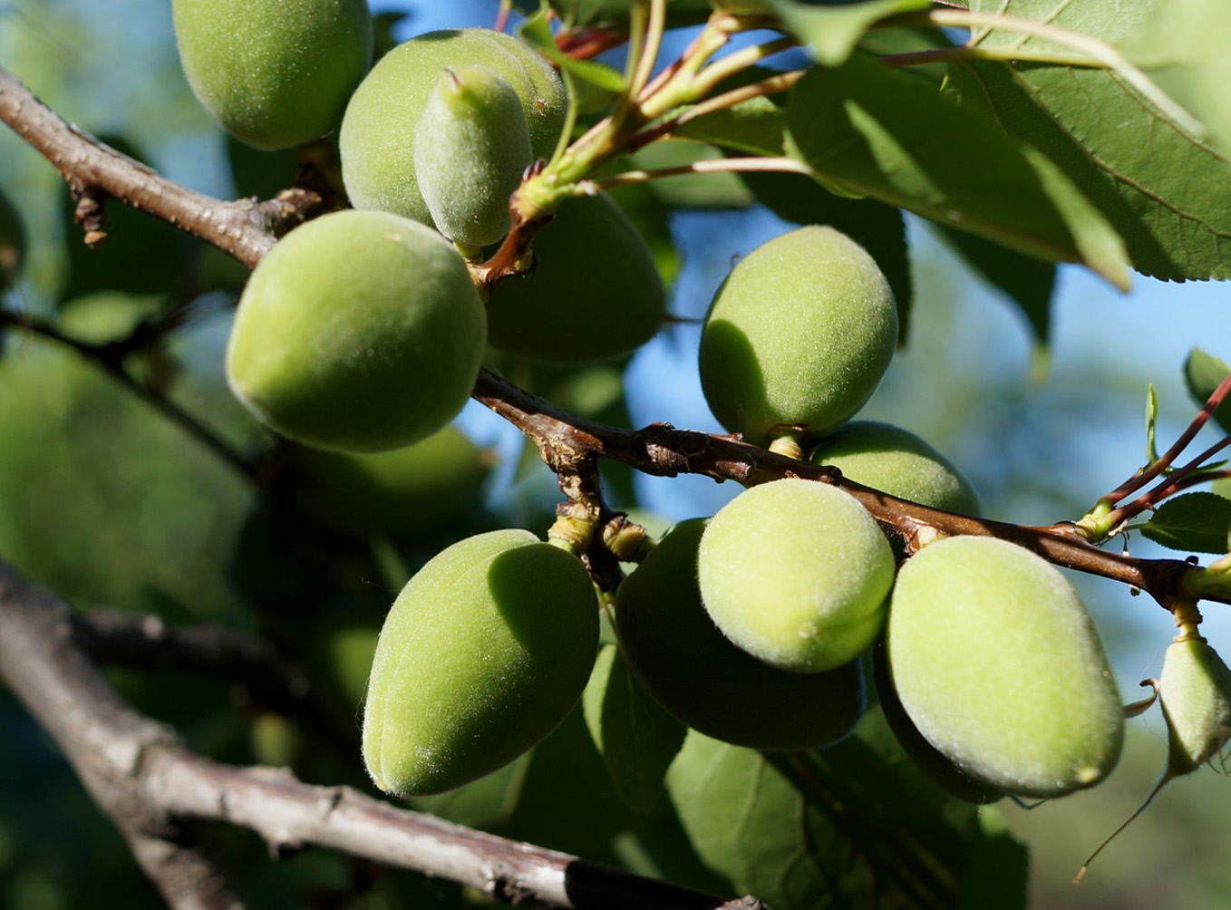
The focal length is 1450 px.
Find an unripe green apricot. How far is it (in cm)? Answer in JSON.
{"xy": [1003, 668], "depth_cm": 17.9}
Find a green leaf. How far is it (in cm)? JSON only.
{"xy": [937, 170], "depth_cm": 17.5}
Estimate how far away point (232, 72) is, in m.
0.243
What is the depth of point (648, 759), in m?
0.250
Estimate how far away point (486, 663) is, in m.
0.201
